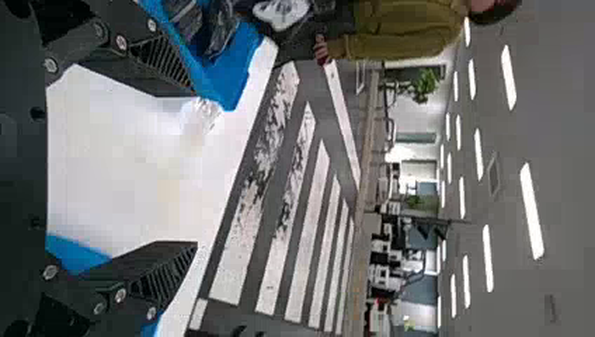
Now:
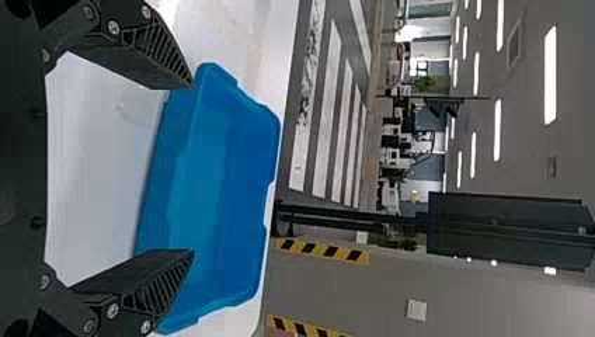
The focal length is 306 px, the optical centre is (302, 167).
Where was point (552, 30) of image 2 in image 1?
[525, 165]
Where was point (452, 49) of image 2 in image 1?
[438, 173]
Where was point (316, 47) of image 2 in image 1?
[302, 163]
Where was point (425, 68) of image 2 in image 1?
[415, 187]
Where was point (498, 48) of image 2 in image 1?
[480, 176]
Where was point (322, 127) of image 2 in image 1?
[302, 241]
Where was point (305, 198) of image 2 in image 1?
[275, 323]
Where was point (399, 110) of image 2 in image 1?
[388, 226]
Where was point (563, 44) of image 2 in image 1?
[537, 179]
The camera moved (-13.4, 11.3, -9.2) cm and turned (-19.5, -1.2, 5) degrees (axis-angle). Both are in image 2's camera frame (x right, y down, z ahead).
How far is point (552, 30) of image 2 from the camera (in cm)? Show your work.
In image 1: (525, 165)
Lens distortion: small
Corrected for the turn = (525, 165) rotated by (19.5, 1.2, -5) degrees = (547, 33)
Shift in x = 547 - 552 = -5 px, too small to triangulate
Estimated depth ≈ 413.9 cm
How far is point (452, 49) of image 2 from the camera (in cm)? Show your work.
In image 1: (438, 173)
Lens distortion: small
Corrected for the turn = (438, 173) rotated by (19.5, 1.2, -5) degrees = (450, 52)
Shift in y = 52 - 49 = 3 px, too small to triangulate
Estimated depth ≈ 764.7 cm
